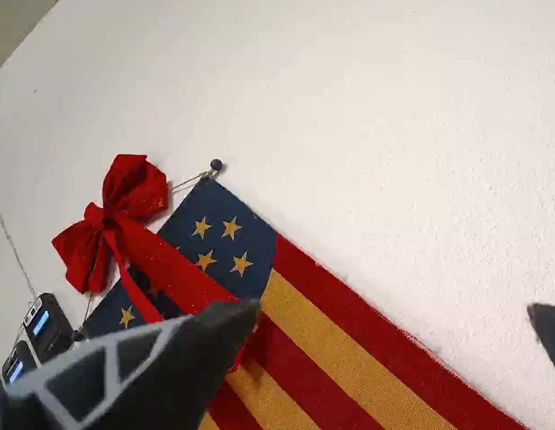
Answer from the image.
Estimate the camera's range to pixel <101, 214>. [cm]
83 centimeters
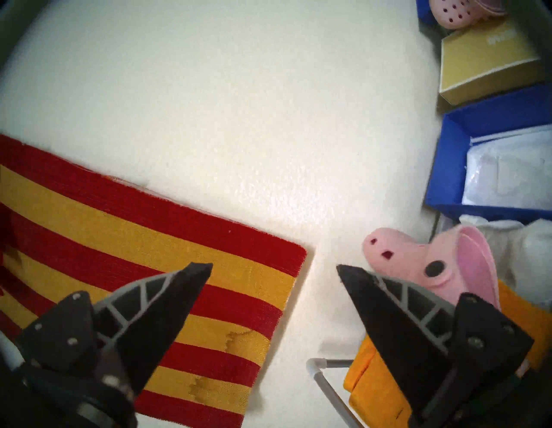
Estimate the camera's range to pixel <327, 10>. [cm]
30 centimeters
